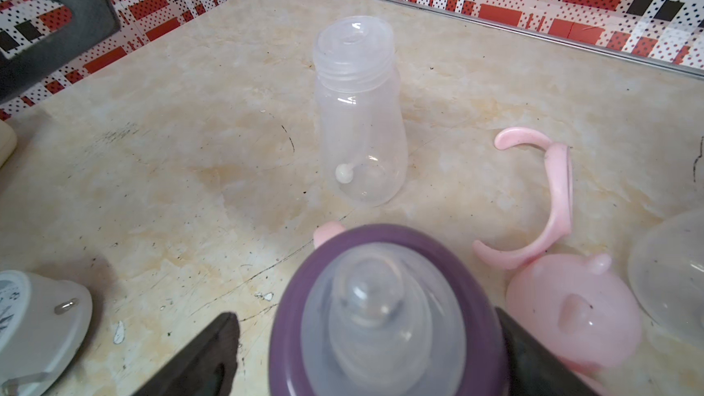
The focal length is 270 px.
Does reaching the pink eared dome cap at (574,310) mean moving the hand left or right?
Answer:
right
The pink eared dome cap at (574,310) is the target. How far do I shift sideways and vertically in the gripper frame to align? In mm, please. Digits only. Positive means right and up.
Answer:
127, -50
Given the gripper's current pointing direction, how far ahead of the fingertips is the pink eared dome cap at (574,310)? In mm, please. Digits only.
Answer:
51
